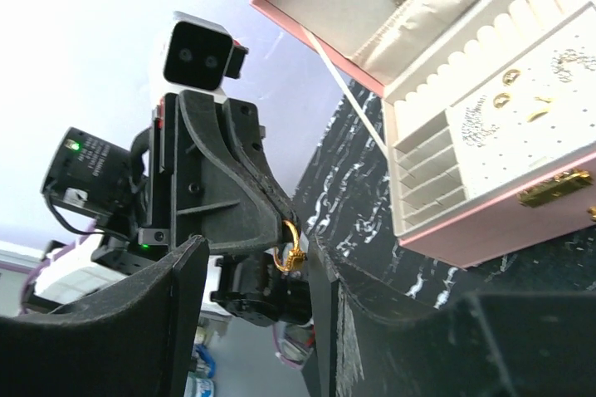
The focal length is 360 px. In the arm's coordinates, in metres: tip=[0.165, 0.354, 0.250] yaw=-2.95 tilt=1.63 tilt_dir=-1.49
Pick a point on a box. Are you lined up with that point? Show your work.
Box: pixel (505, 110)
Spot straight below the gripper: (277, 251)
Offset right in the image ≈ 0.074 m
Offset up in the image ≈ 0.124 m
Image right, in the arm's axes = (cos(yaw), sin(yaw)) = (cos(-2.95), sin(-2.95)) = (-0.982, -0.190)
Image up, in the arm's axes = (-sin(yaw), cos(yaw)) = (0.190, -0.982)
Move = offset right × image right + offset up × image up = 0.074 × (-0.982, -0.190) + 0.124 × (0.190, -0.982) = (-0.049, -0.136) m
Goal = tip + move = (0.165, 0.354) + (-0.049, -0.136) = (0.116, 0.218) m
Length of the move = √((-0.049)² + (-0.136)²) = 0.145 m
Lined up (within 0.02 m)? 0.145 ≥ 0.02, so no
